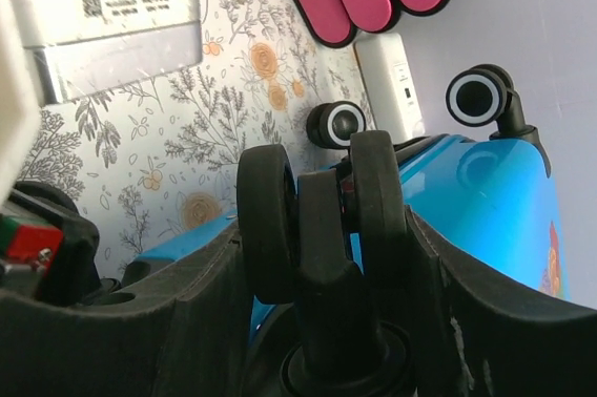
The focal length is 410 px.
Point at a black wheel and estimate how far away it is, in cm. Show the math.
Position in the image: (265, 183)
Edges: (264, 146), (270, 303)
Apparent size = sqrt((270 - 264)^2 + (303 - 146)^2) = 157 px
Physical size ≈ 4.7 cm
Depth = focal length * physical size / apparent size = 410 * 4.7 / 157 = 12.3 cm
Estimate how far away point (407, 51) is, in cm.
63.7
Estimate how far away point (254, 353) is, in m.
0.125
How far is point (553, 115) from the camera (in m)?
0.546
